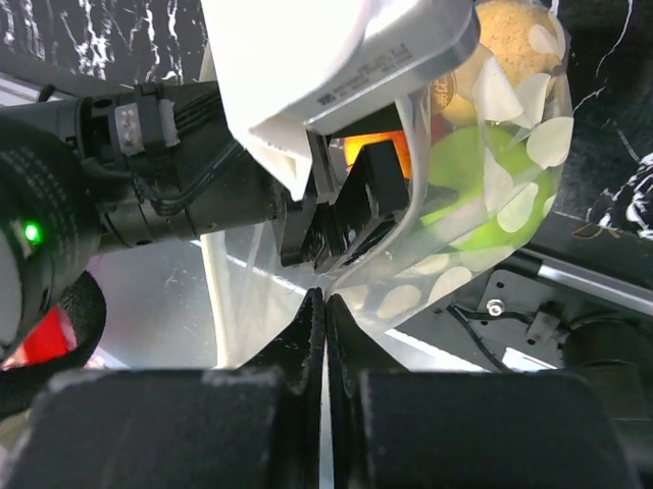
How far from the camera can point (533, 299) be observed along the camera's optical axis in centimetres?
32.4

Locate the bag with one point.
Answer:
[490, 255]

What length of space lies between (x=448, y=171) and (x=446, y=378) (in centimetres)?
16.2

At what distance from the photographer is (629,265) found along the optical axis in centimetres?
29.4

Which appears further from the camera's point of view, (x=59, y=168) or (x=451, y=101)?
(x=451, y=101)

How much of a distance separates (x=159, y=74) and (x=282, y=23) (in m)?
0.444

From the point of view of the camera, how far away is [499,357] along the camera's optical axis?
36.1 centimetres

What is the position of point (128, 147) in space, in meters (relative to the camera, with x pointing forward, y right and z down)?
(0.127, -0.065, -0.033)

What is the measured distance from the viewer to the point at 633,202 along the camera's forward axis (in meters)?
0.274

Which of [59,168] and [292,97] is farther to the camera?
[59,168]

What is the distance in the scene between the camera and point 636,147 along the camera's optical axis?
261 mm

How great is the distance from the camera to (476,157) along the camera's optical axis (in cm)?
18.5

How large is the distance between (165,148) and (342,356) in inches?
3.53

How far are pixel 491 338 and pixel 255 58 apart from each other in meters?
0.343

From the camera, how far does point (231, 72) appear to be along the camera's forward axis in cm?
7.7

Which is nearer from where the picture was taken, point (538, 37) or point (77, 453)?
point (77, 453)

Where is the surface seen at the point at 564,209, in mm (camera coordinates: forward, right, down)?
(296, 175, -30)

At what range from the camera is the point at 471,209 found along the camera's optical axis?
0.614 feet
